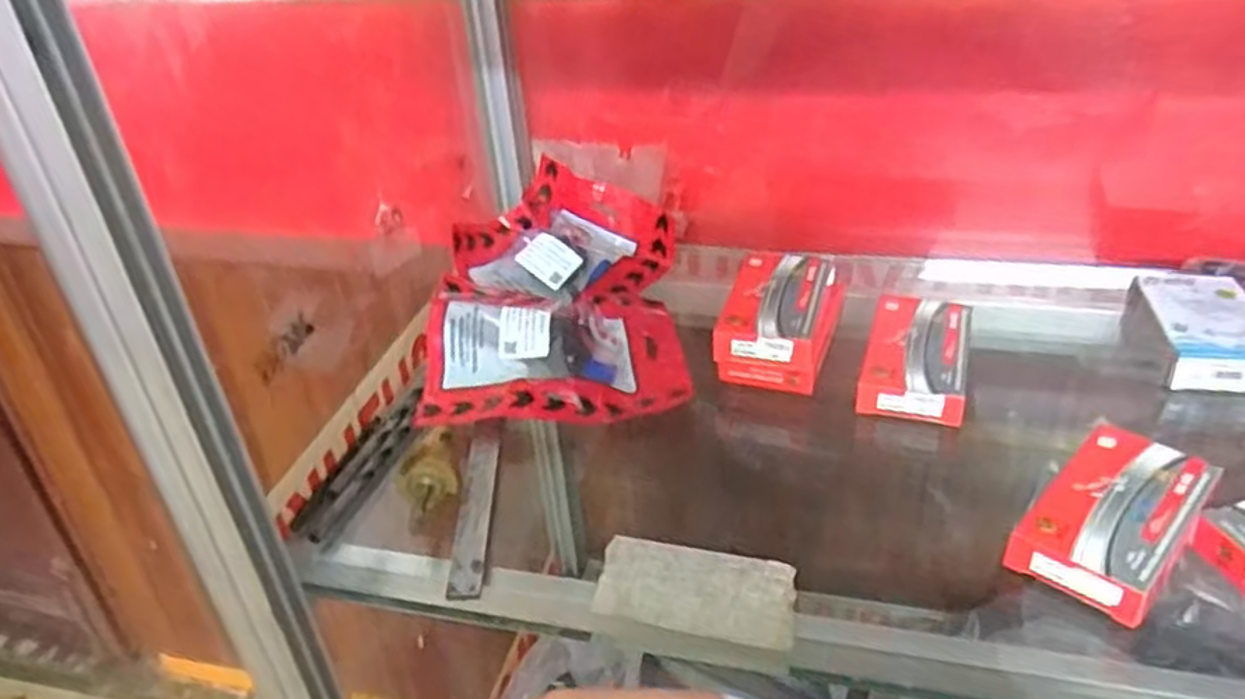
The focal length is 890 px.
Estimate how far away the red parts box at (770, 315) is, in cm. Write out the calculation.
Edges: (800, 254), (756, 387)
True span ≈ 8.6 cm
Span in pixels = √((800 - 756)² + (387 - 254)²) = 140 px
Depth = focal length × true span / span in pixels = 890 × 8.6 / 140 = 54.7 cm
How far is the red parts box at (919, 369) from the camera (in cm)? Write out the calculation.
Edges: (924, 298), (908, 420)
True span ≈ 7.2 cm
Span in pixels = √((924 - 908)² + (420 - 298)²) = 123 px
Depth = focal length × true span / span in pixels = 890 × 7.2 / 123 = 52.1 cm
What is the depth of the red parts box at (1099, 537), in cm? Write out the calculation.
Edges: (1148, 437), (1069, 596)
True span ≈ 8.1 cm
Span in pixels = √((1148 - 1069)² + (596 - 437)²) = 178 px
Depth = focal length × true span / span in pixels = 890 × 8.1 / 178 = 40.5 cm
